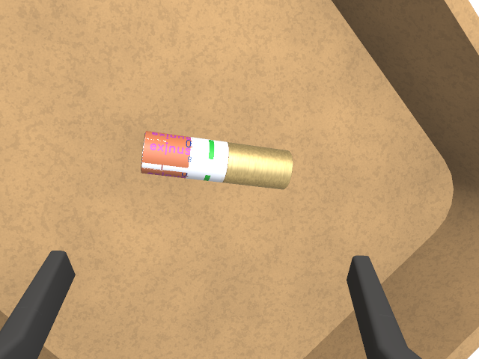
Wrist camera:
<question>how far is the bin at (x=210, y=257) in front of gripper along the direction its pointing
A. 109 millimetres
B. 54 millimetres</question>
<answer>B. 54 millimetres</answer>
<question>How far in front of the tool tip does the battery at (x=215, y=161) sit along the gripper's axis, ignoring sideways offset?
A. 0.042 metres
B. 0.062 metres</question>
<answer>B. 0.062 metres</answer>
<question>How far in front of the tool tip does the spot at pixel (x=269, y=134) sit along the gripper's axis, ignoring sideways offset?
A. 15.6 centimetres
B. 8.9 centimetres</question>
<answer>B. 8.9 centimetres</answer>
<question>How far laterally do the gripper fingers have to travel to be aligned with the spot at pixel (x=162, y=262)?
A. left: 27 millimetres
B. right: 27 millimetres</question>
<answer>A. left: 27 millimetres</answer>
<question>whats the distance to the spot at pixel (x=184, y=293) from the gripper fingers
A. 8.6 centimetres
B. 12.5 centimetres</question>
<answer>A. 8.6 centimetres</answer>
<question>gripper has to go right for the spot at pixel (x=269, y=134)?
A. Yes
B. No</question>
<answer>A. Yes</answer>
